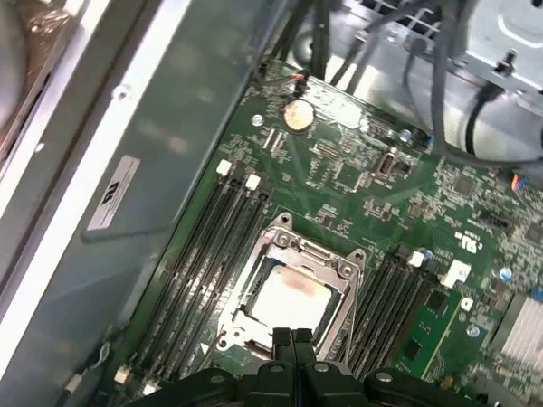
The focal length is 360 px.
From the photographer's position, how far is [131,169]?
0.444 feet

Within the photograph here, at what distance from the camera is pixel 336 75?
0.255 m

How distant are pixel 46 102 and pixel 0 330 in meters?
0.228

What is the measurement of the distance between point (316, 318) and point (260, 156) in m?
0.114

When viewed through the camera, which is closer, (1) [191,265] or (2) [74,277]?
(2) [74,277]

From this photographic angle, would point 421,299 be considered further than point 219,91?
Yes

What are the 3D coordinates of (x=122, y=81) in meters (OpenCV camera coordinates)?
(-0.039, -0.032, 0.095)

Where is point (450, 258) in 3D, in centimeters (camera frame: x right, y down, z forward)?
(12.1, 3.7, 24.2)

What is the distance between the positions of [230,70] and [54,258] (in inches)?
5.30

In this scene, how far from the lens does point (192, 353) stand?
239 mm

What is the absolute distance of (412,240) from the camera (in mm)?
242

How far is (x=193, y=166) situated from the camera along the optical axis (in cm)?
22.0

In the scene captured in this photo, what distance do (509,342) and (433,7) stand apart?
21.6 centimetres

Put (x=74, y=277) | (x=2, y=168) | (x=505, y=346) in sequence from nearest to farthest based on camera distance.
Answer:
1. (x=74, y=277)
2. (x=505, y=346)
3. (x=2, y=168)

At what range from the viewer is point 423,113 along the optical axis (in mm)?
258

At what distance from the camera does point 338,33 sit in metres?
0.262

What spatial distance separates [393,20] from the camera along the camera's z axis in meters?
0.245

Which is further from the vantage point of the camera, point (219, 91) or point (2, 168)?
point (2, 168)

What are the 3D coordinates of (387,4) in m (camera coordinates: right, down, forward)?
(0.078, -0.133, 0.238)

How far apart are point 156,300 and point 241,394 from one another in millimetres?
154

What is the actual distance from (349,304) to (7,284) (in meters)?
0.196

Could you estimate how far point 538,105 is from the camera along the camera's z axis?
258 mm

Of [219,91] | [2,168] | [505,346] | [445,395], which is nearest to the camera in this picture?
[445,395]
